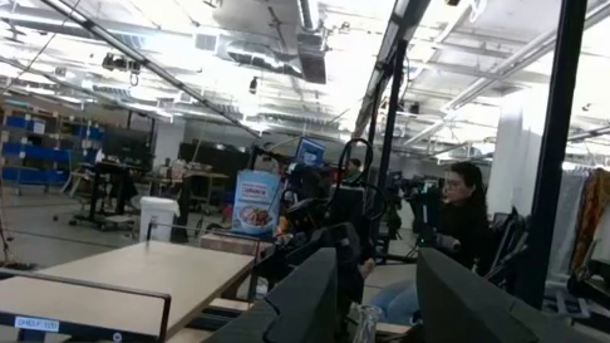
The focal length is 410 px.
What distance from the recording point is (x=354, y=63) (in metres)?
4.745

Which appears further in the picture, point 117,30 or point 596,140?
point 117,30

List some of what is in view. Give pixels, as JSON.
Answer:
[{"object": "person", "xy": [458, 219]}]

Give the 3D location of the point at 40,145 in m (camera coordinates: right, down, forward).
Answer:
(-3.285, -0.318, 5.425)

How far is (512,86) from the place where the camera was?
15.110 feet

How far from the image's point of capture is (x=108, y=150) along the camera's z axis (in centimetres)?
545.3

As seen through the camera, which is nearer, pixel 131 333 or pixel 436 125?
pixel 131 333

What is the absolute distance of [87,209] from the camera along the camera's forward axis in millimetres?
5502

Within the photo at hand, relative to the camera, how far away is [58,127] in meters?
5.499

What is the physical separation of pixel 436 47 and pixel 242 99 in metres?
2.582

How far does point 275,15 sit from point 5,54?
10.178 feet

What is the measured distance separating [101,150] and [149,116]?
2.425ft

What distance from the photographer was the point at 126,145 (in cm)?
546.8

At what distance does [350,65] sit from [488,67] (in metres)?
1.550

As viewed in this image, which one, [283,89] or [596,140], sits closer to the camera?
[596,140]

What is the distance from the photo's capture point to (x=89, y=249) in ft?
14.479

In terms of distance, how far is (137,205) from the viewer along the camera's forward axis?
5.378m

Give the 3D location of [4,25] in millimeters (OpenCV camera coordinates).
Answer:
(-3253, -1574, 4844)
